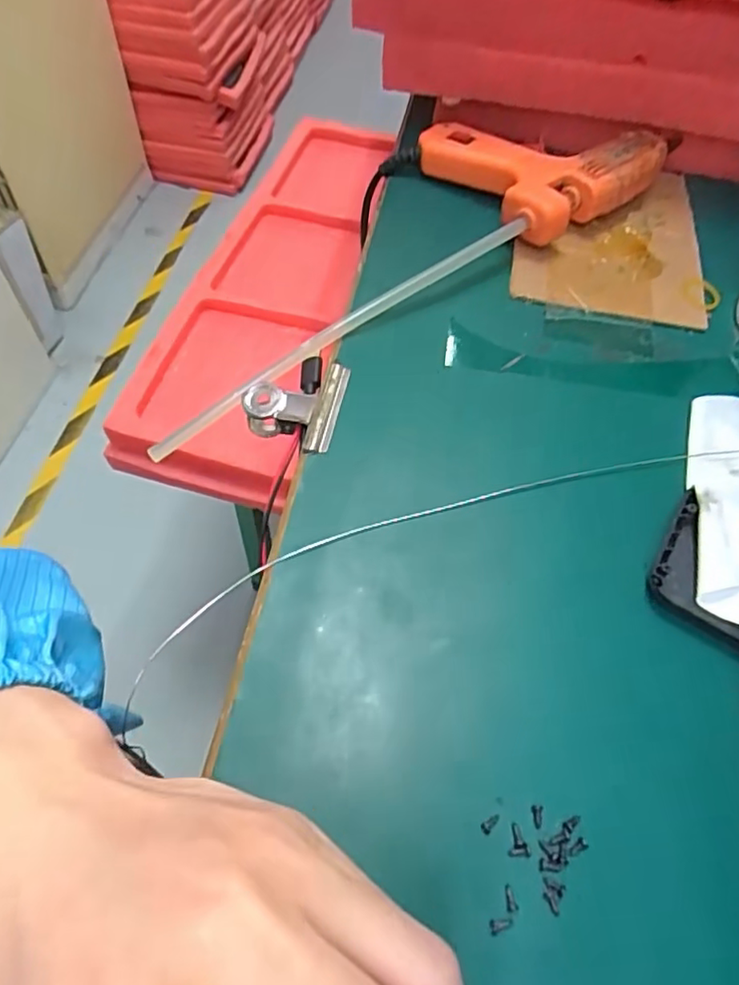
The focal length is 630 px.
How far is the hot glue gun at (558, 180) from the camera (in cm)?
37.3
